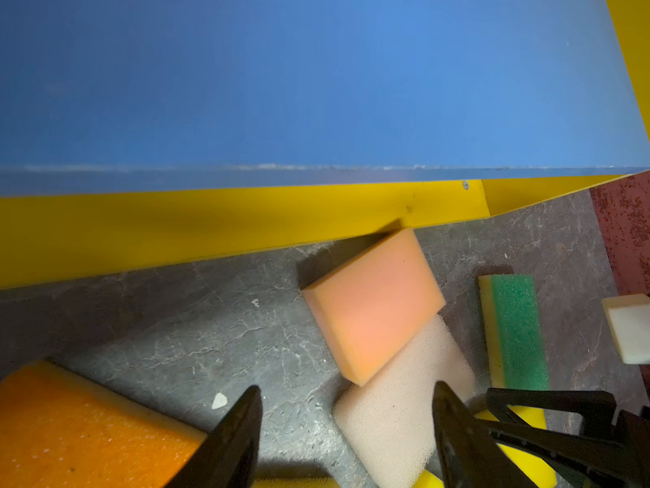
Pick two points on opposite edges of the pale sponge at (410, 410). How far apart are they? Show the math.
Actual size: about 11.5 cm
Endpoints: (357, 456), (467, 363)
Size in the image = sqrt((467 - 357)^2 + (456 - 363)^2) = 144 px
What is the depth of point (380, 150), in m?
0.081
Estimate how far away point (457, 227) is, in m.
0.304
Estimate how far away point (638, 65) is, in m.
0.201
